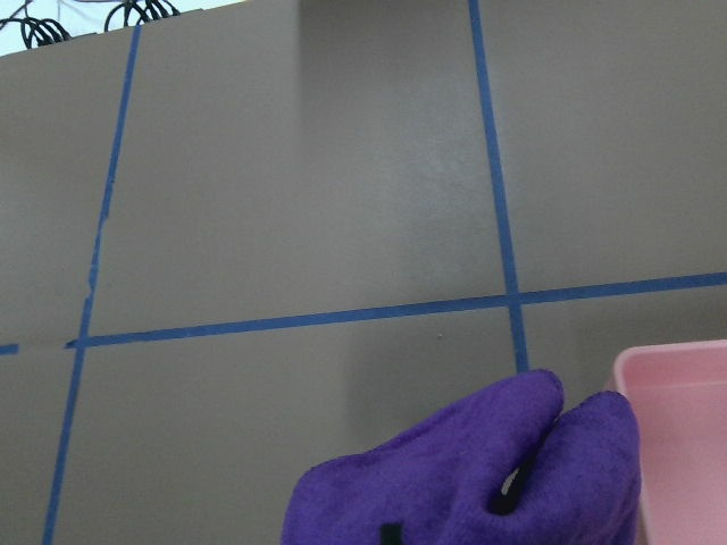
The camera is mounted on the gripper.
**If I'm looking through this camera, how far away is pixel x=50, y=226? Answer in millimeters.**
About 566 millimeters from the camera.

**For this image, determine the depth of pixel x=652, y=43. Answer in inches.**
Depth: 19.2 inches.

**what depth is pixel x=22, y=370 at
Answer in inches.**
It's roughly 20.1 inches from the lens.

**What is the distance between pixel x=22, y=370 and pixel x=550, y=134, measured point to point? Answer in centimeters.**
I get 55.0 centimeters.

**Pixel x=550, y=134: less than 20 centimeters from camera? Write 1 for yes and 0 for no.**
0

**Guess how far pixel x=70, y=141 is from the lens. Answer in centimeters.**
Roughly 60.4 centimeters.

